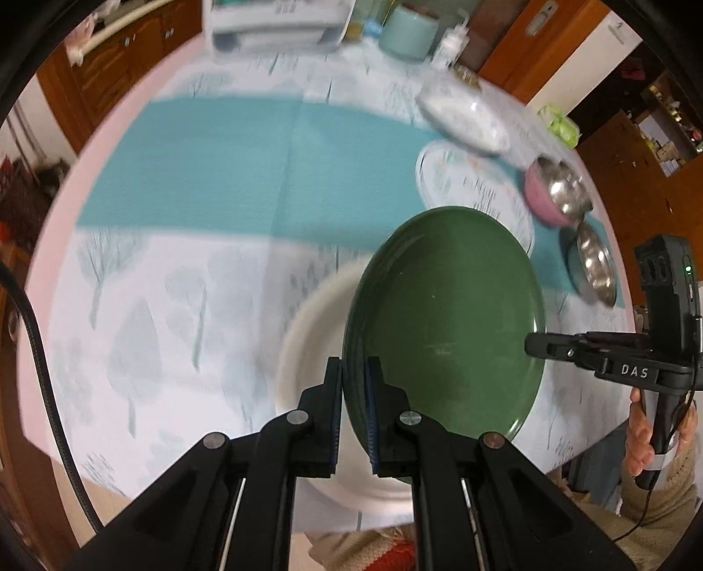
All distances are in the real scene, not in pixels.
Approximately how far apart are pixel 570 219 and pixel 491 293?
269mm

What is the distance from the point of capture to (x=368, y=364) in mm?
112

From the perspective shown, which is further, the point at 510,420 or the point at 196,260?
the point at 196,260

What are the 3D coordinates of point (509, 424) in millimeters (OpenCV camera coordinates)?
(114, 89, 153)

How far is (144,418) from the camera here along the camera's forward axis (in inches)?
5.84

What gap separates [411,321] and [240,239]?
0.154 meters

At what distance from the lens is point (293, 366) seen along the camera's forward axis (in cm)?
17.5

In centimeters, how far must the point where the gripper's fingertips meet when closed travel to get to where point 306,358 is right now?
5.9

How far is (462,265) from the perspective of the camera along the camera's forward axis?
0.155 m

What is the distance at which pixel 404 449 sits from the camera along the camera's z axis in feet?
0.221

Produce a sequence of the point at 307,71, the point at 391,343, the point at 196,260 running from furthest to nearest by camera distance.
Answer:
the point at 307,71
the point at 196,260
the point at 391,343

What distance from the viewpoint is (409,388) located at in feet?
0.440

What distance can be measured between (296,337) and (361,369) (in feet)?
0.239

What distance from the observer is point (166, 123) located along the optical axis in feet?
0.738

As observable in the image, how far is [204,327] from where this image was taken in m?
0.183

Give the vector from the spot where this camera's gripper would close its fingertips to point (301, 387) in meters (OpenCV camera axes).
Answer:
(-0.032, 0.026, 0.045)

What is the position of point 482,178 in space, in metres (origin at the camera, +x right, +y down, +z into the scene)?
(0.184, -0.164, 0.315)

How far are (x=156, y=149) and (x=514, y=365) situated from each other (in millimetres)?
403

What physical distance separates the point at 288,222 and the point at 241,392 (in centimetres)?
14.4

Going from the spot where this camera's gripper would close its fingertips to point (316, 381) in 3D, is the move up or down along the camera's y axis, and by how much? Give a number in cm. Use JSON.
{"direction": "down", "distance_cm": 2.5}

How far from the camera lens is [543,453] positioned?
0.220 m

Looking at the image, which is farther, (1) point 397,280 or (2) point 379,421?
(1) point 397,280

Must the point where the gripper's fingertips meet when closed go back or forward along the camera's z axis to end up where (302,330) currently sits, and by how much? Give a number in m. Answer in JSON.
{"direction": "forward", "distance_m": 0.052}

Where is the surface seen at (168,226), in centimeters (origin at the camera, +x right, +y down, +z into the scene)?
(-16.0, -6.3, 19.6)

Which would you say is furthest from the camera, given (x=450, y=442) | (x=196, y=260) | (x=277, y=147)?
(x=277, y=147)

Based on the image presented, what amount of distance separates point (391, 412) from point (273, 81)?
419 millimetres

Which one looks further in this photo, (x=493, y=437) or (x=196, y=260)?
(x=196, y=260)
